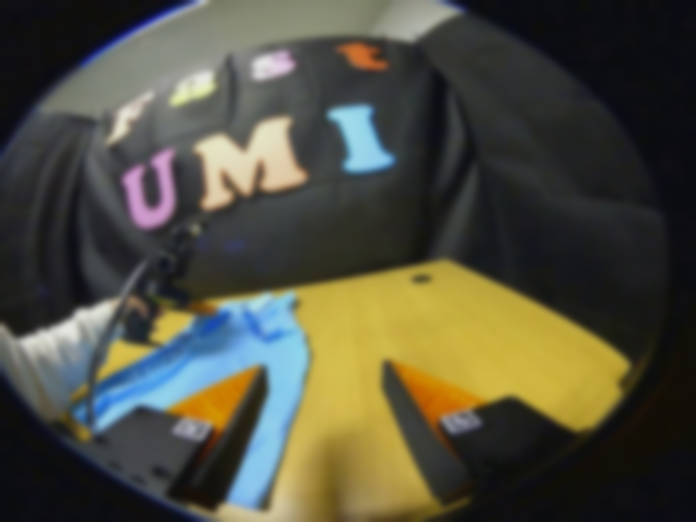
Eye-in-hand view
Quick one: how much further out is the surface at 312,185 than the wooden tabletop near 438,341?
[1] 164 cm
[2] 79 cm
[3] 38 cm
[3] 38 cm

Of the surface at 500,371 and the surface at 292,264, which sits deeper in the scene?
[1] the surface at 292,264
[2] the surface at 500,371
[1] the surface at 292,264

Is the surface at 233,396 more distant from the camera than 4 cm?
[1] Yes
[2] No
[1] Yes

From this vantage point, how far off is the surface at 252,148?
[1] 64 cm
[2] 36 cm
[1] 64 cm

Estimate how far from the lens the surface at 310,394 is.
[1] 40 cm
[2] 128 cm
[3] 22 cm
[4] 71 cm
[3] 22 cm

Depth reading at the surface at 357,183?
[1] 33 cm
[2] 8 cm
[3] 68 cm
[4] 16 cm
[3] 68 cm

